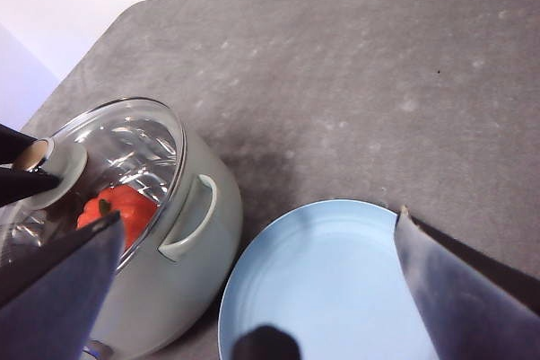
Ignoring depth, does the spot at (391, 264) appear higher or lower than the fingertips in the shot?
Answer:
lower
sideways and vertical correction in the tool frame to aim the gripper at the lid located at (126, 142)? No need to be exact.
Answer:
left: 155 mm, down: 97 mm
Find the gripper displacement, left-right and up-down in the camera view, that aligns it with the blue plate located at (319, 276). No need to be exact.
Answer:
right: 56 mm, down: 179 mm
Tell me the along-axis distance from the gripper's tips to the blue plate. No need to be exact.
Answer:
about 189 mm
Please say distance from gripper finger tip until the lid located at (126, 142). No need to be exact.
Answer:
about 373 mm
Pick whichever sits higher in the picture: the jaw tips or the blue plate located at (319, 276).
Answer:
the jaw tips
